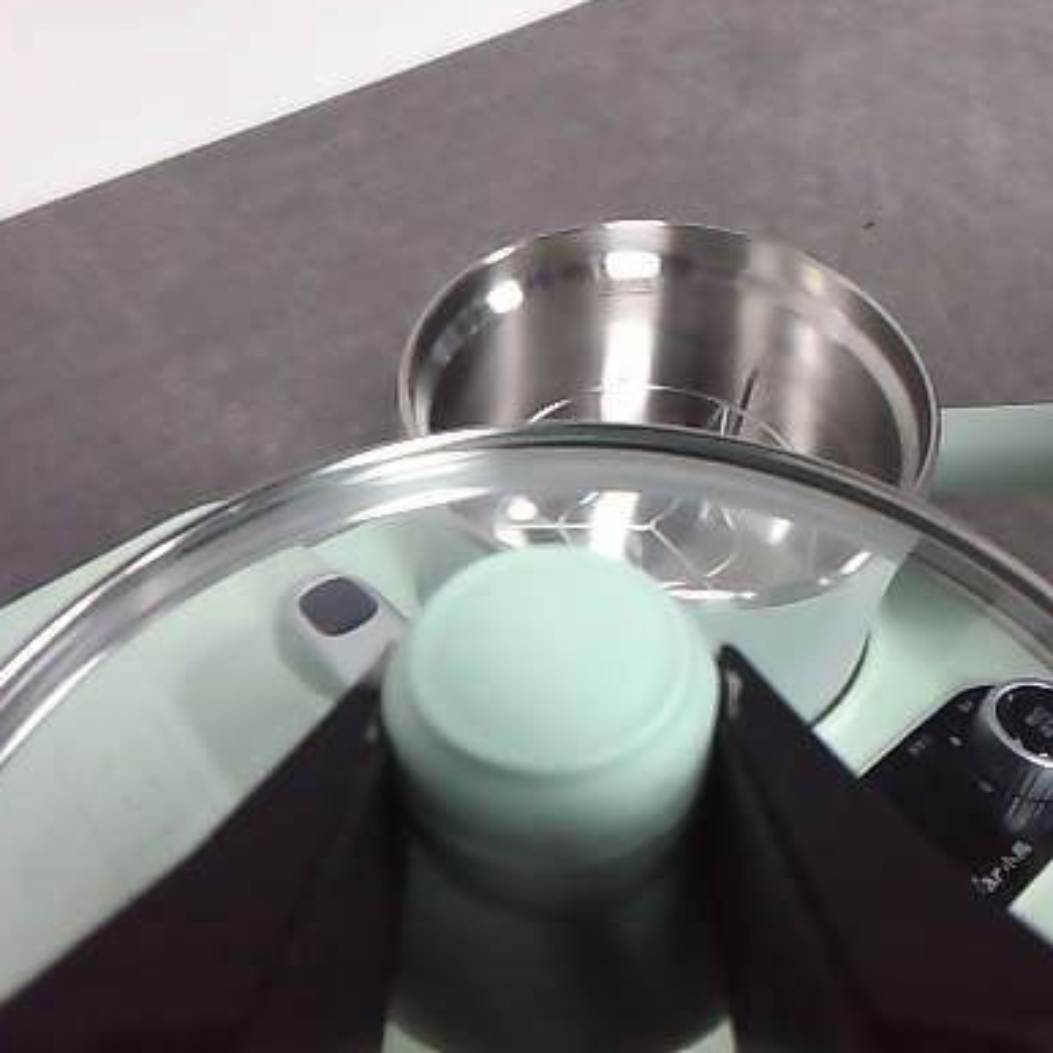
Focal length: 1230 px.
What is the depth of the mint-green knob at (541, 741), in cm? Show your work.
True span ≈ 3.0 cm
Endpoints: (513, 868), (583, 552)
Span in the image = √((583 - 513)² + (868 - 552)²) = 324 px
Depth = focal length · true span / span in the image = 1230 · 3.0 / 324 = 11.4 cm
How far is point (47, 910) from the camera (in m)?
0.302
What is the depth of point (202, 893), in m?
0.080
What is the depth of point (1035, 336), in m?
0.599
